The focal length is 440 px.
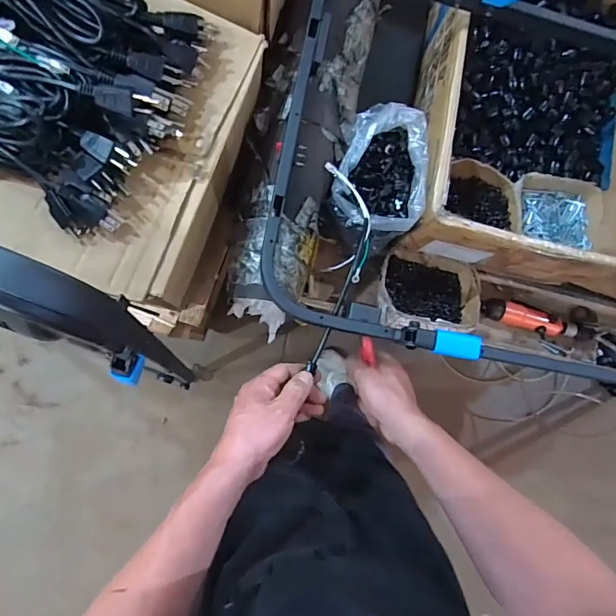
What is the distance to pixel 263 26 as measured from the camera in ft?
1.777

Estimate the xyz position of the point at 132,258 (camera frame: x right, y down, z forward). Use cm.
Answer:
(-19.0, -5.5, 48.3)

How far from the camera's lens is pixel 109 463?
4.575 feet

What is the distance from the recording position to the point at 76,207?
0.454m

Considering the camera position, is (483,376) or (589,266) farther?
(483,376)

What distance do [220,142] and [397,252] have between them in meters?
0.376

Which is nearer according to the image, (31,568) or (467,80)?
(467,80)

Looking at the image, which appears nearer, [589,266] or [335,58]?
[335,58]

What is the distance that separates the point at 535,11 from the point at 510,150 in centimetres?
26.8

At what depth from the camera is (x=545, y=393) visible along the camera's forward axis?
5.208 ft

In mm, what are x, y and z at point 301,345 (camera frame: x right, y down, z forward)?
(-20, 118, 1431)

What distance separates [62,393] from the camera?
1.361 metres

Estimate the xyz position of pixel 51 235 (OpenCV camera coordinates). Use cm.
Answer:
(-26.9, -7.7, 47.1)

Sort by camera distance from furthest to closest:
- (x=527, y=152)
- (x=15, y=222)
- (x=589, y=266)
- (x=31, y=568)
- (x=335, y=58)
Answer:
(x=31, y=568)
(x=527, y=152)
(x=589, y=266)
(x=335, y=58)
(x=15, y=222)

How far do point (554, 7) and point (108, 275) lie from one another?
89.5 cm

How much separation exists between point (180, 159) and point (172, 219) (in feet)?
0.252

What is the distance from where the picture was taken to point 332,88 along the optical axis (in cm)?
58.4

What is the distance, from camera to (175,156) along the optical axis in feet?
1.669

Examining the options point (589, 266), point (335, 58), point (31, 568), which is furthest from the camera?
point (31, 568)

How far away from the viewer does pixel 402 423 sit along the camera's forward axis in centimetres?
55.4

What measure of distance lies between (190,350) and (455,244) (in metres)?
0.933

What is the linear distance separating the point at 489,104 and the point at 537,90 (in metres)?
0.090

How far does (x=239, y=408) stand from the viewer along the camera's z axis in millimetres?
485
